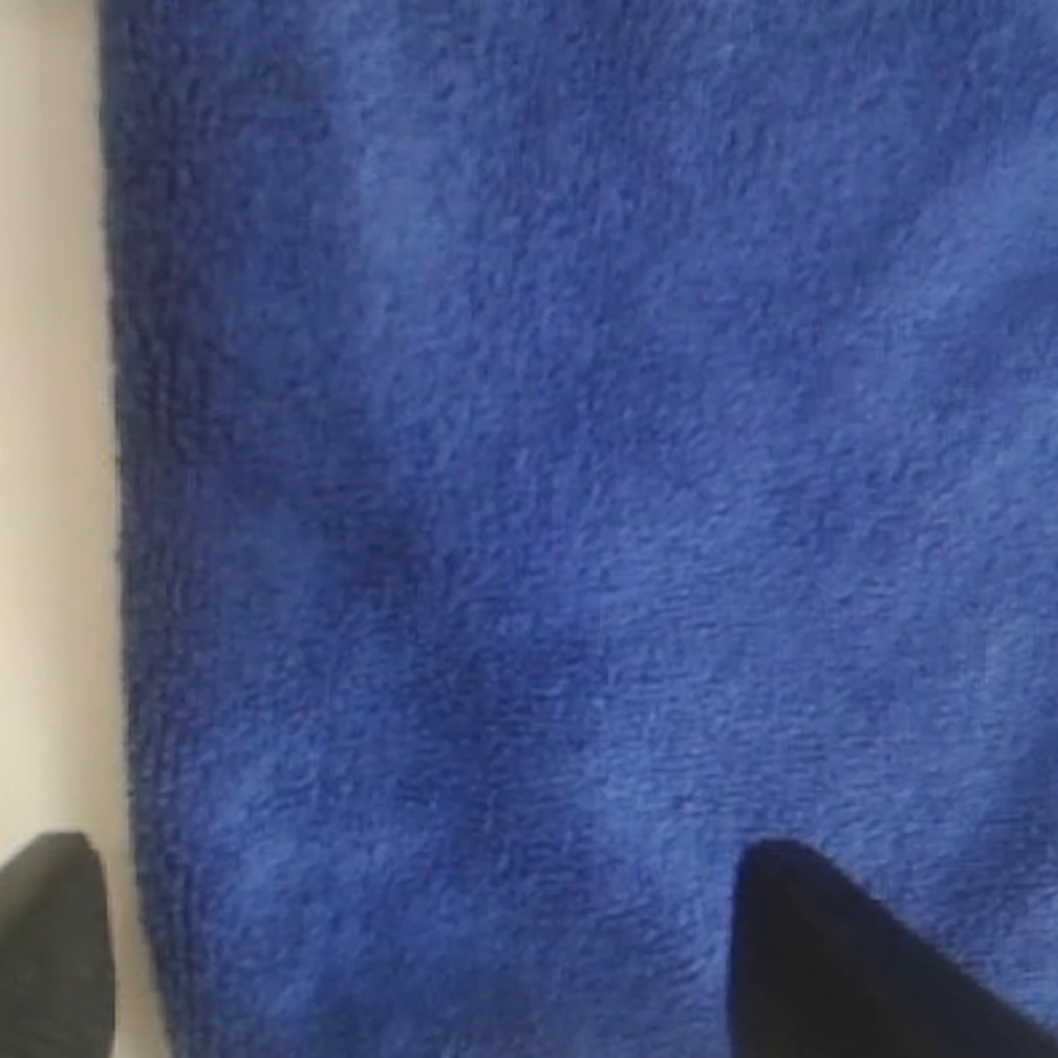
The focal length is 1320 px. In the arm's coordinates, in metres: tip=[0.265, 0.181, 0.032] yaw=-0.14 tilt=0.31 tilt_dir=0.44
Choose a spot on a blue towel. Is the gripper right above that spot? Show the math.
Blue towel: at (697, 427)
Spot straight below the gripper: (377, 867)
Offset right in the image: about 0.035 m
Offset up in the image: about 0.047 m
Image right, in the arm's axes = (cos(yaw), sin(yaw)) = (cos(-0.14), sin(-0.14)) = (0.990, -0.140)
Image up, in the arm's axes = (-sin(yaw), cos(yaw)) = (0.140, 0.990)
Move = offset right * image right + offset up * image up = 0.035 * (0.990, -0.140) + 0.047 * (0.140, 0.990) = (0.041, 0.042) m
Target = tip + move = (0.265, 0.181) + (0.041, 0.042) = (0.306, 0.223) m
Distance to move = sqrt(0.041^2 + 0.042^2) = 0.059 m
Lined up (within 0.02 m)? 0.059 >= 0.02, so no
